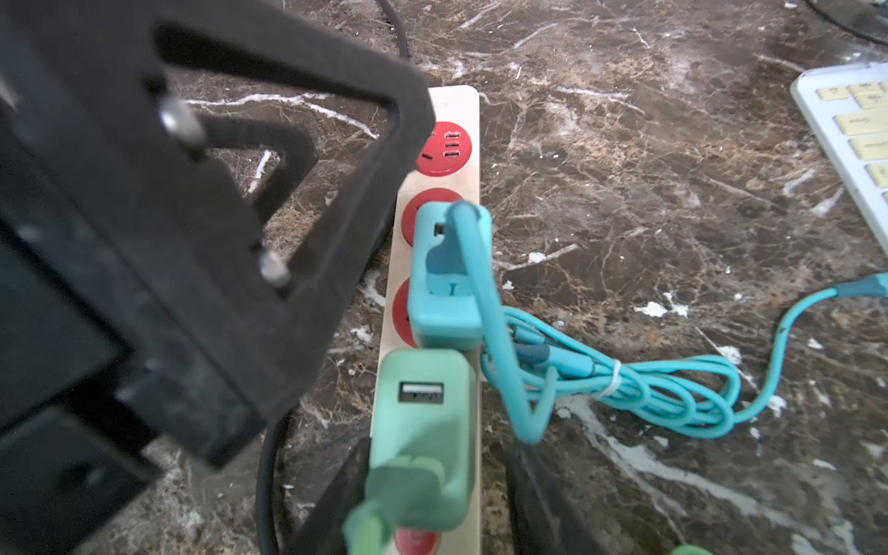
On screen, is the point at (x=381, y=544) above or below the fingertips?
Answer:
below
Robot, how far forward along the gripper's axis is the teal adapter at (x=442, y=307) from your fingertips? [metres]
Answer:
0.015 m
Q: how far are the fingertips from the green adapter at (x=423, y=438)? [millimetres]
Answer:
22 mm
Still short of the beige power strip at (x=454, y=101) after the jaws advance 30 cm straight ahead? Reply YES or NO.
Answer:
NO
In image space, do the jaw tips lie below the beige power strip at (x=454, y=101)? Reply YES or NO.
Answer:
YES
